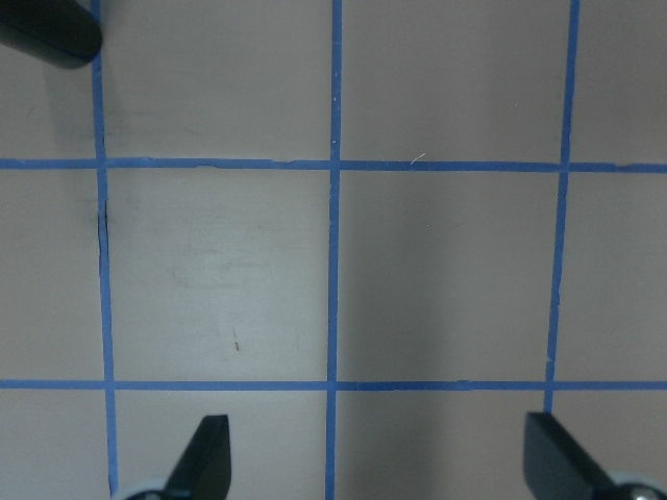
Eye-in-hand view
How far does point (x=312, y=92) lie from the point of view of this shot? Roughly 0.492 m.
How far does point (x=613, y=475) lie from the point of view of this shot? Roughly 0.546 m.
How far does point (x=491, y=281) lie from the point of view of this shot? Roughly 0.518 m.
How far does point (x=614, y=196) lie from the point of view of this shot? Roughly 0.510 m.
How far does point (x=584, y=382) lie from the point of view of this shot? Roughly 0.533 m.
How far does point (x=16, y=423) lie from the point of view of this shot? Roughly 0.526 m.
